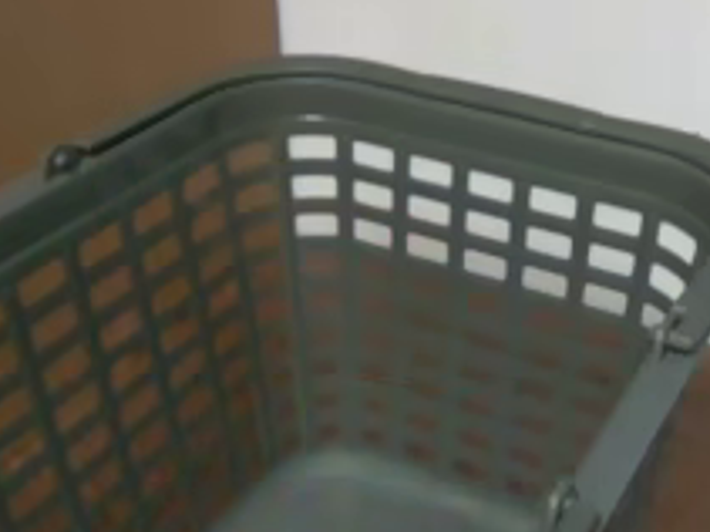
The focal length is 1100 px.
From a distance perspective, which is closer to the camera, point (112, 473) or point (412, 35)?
point (112, 473)

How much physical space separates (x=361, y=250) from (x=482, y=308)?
7.6 centimetres

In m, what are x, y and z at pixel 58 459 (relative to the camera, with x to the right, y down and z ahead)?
(-0.133, 0.090, 0.524)

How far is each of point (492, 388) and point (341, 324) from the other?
97 millimetres

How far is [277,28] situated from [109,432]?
1.489 ft

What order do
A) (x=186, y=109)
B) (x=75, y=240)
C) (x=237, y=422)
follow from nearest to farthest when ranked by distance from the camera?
(x=75, y=240)
(x=186, y=109)
(x=237, y=422)

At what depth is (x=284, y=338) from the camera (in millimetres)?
644

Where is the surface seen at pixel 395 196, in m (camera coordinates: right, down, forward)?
(0.024, -0.036, 0.594)

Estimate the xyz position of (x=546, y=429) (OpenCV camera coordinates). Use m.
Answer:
(0.109, 0.092, 0.607)

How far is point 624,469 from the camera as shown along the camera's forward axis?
12.77 inches

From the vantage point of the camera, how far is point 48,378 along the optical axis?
525 millimetres

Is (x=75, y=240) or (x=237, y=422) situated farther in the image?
(x=237, y=422)

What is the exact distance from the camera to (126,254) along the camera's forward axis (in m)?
0.54

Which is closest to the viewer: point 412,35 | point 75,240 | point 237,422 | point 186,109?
point 75,240

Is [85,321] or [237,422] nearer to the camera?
[85,321]

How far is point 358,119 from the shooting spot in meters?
0.58

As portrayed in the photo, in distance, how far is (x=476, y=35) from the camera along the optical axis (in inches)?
32.96

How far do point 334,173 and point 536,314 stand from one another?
13.3 cm

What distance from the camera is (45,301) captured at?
19.67 inches

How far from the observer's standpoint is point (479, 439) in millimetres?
638

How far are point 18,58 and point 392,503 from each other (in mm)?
343

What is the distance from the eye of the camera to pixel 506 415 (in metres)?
0.62

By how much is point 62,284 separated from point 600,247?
0.25 meters
